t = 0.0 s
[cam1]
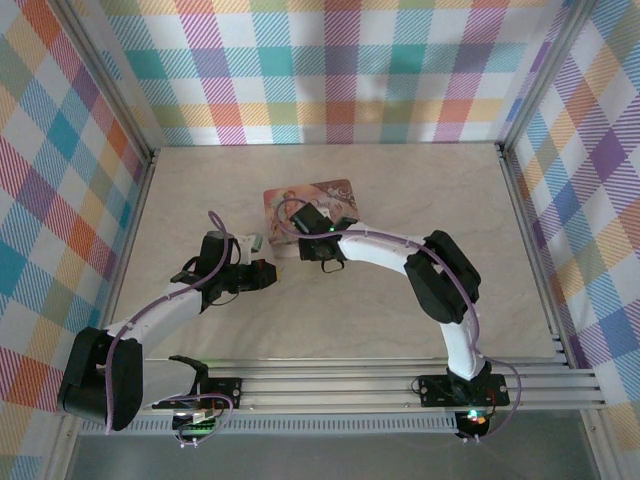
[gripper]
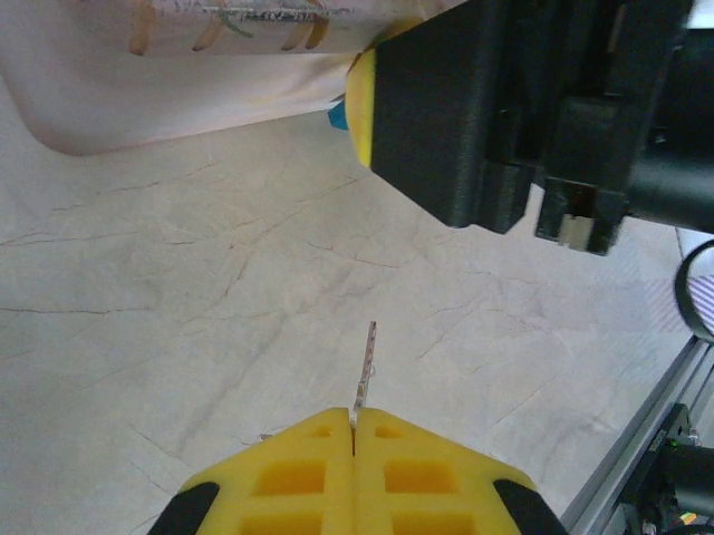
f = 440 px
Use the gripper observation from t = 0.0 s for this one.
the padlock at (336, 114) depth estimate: 20.8 cm
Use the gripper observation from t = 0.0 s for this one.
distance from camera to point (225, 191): 17.3 cm
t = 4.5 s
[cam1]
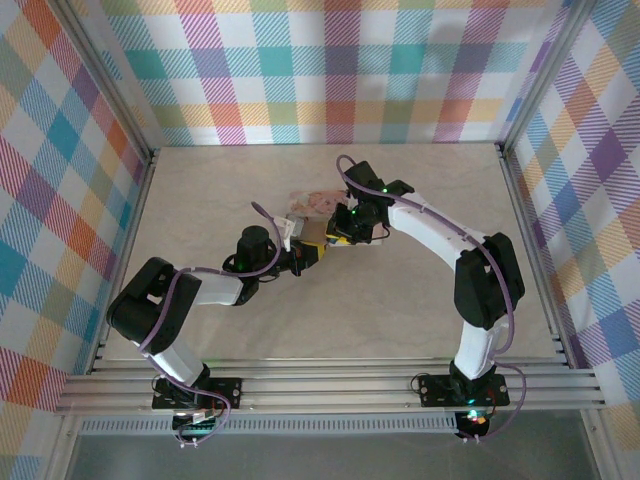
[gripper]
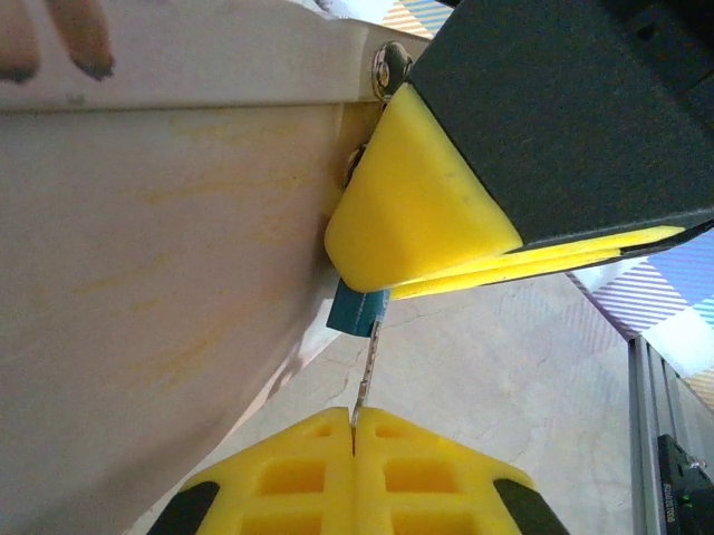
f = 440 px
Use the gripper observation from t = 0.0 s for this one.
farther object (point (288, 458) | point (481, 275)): point (481, 275)
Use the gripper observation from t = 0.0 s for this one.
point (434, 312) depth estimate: 24.6 cm
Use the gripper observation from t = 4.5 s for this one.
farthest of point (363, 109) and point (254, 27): point (363, 109)
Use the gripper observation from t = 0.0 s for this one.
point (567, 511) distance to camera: 31.7 cm
